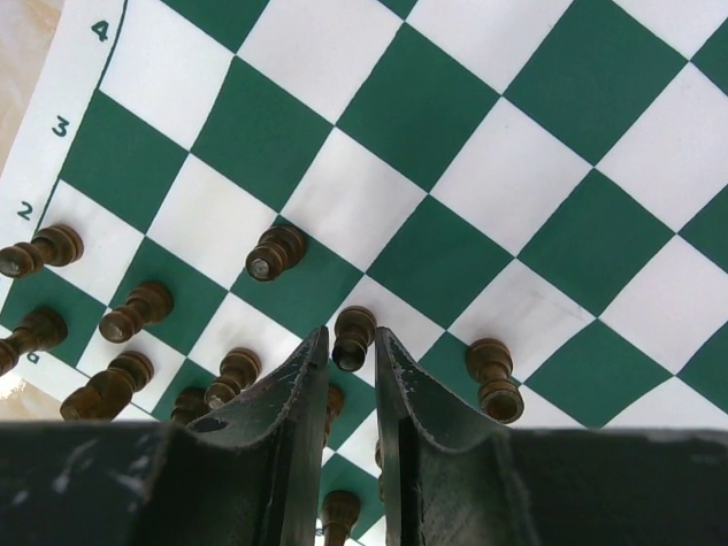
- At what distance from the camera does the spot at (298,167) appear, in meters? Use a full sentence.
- The camera sees the spot at (298,167) at a depth of 0.152 m.
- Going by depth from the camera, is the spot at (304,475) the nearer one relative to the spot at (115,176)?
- Yep.
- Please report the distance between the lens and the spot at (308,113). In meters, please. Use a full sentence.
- In this image, the depth of the spot at (308,113) is roughly 0.146 m.
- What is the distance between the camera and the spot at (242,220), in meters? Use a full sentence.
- Along the camera's viewing axis, the spot at (242,220) is 0.161 m out.
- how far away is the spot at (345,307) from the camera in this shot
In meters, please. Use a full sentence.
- The scene depth at the spot at (345,307) is 0.168 m.
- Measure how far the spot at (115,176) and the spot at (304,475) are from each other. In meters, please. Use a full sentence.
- The Euclidean distance from the spot at (115,176) to the spot at (304,475) measures 0.130 m.
